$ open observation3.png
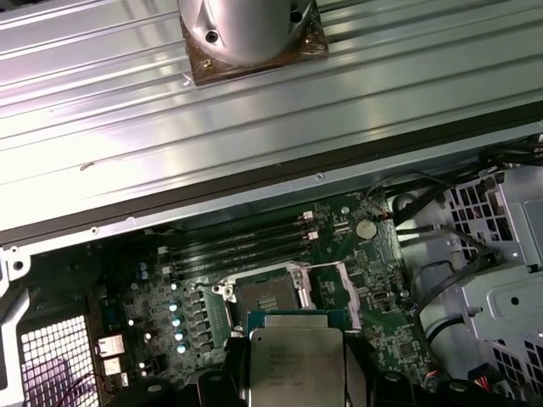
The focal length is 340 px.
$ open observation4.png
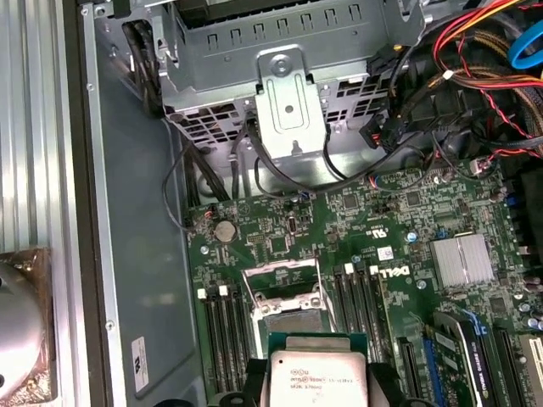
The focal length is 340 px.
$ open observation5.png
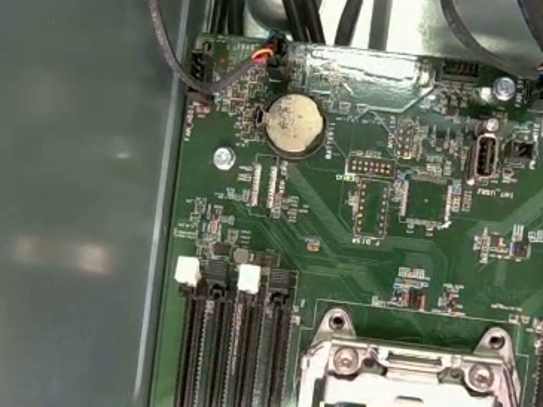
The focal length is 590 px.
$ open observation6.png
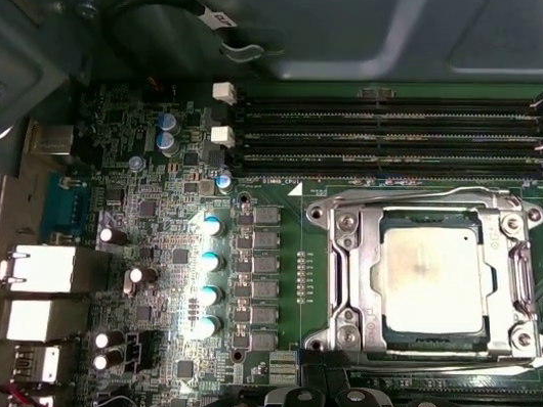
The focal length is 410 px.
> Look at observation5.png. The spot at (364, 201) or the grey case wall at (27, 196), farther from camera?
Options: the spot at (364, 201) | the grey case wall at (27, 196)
the spot at (364, 201)
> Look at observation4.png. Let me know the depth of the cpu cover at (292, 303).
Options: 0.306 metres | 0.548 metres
0.306 metres
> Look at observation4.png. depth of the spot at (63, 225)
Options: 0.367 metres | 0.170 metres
0.367 metres
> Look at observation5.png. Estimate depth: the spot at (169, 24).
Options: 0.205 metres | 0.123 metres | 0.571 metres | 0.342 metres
0.205 metres
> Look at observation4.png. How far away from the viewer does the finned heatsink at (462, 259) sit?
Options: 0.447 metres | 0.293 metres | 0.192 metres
0.293 metres
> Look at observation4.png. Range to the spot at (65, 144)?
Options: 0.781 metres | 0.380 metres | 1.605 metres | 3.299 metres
0.380 metres
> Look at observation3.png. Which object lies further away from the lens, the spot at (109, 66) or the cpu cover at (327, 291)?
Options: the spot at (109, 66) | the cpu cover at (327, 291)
the spot at (109, 66)
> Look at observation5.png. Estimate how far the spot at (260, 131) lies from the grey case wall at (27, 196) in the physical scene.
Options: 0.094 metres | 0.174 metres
0.094 metres
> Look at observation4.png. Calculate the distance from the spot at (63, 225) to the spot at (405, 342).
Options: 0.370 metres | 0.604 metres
0.370 metres
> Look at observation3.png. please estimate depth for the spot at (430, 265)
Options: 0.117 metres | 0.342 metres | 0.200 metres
0.342 metres
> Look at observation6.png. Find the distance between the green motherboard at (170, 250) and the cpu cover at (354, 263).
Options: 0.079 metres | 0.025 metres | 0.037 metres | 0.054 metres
0.079 metres
